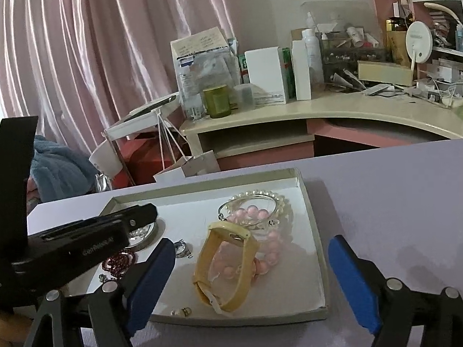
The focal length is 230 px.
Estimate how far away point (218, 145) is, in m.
0.706
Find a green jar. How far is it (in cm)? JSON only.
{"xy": [217, 101], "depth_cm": 64.9}
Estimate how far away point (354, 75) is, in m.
0.738
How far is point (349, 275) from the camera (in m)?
0.082
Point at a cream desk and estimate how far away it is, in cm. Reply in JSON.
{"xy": [344, 106], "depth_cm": 59.1}
